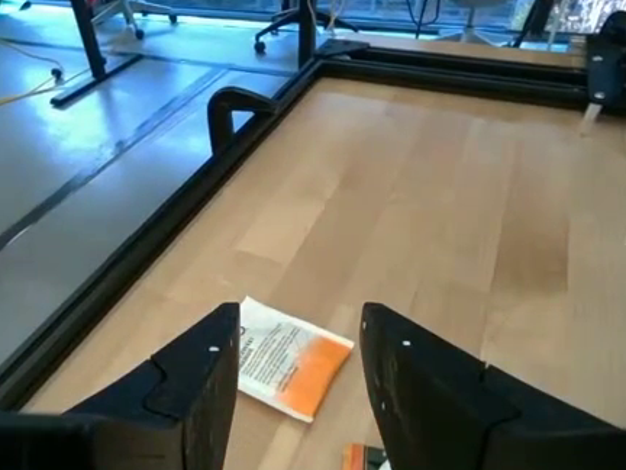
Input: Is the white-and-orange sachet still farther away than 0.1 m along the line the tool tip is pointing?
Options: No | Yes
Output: Yes
